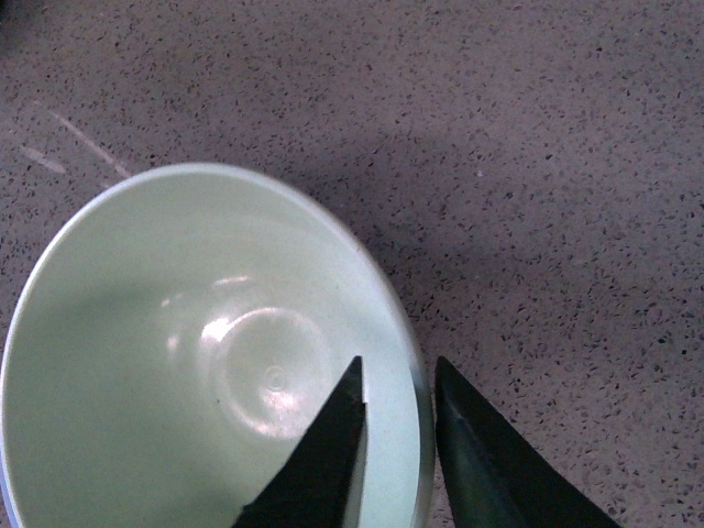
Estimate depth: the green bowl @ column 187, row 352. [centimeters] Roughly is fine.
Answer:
About 16 cm
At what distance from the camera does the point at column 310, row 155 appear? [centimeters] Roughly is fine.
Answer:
About 19 cm
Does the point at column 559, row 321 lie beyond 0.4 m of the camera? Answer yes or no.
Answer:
No
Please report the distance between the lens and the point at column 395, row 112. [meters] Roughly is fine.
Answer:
About 0.19 m
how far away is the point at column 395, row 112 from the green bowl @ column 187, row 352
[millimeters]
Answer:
About 133 mm
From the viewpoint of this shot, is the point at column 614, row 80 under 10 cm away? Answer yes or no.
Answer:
No
